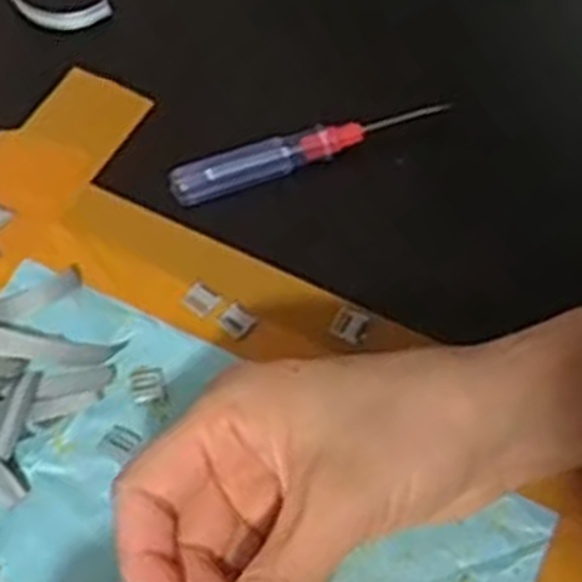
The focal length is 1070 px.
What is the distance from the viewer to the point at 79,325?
0.42m

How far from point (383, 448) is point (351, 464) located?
0.01 metres

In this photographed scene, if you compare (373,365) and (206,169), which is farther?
(206,169)

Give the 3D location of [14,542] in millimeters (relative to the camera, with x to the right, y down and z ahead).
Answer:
(-95, 87, 382)

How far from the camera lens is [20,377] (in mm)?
408

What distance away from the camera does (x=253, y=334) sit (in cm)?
41.6

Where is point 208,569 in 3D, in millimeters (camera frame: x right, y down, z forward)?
(-24, 83, 325)

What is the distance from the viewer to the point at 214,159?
442 millimetres

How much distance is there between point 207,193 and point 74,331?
79mm

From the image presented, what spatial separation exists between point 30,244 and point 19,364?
54 millimetres

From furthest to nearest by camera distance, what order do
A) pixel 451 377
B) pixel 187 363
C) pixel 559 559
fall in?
pixel 187 363, pixel 559 559, pixel 451 377

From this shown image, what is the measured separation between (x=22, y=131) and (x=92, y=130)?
0.03 meters

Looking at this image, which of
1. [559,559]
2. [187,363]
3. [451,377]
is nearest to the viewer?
[451,377]

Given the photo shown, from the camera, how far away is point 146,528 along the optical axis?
311 millimetres

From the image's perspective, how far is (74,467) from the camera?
39.4 centimetres

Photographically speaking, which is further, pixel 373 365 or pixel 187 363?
pixel 187 363

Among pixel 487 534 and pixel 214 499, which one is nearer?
pixel 214 499

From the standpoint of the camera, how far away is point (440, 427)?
310 millimetres

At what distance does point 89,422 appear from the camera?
1.314 ft

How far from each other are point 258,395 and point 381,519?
0.05 metres

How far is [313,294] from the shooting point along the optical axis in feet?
1.38

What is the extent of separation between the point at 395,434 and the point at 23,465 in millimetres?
155

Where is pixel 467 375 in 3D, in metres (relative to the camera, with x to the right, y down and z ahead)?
(0.053, 0.025, 0.318)
